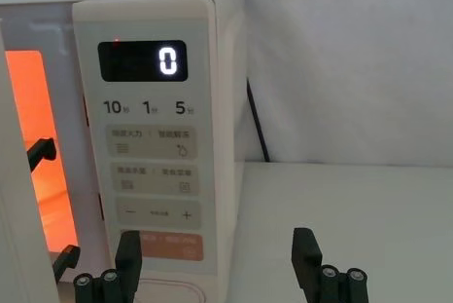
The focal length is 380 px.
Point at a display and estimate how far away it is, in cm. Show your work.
Position in the image: (142, 59)
Edge pixels: (99, 62), (187, 60)
Span in pixels = sqrt((187 - 99)**2 + (62 - 60)**2) = 88 px
Physical span ~ 5.2 cm
Distance from the camera = focal length * physical span / span in pixels = 380 * 5.2 / 88 = 22.5 cm
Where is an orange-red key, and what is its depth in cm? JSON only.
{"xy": [170, 246], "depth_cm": 26.4}
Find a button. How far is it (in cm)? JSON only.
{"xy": [164, 296], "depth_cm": 28.1}
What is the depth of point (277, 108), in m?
0.52
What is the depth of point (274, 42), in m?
0.49
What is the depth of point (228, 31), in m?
0.28
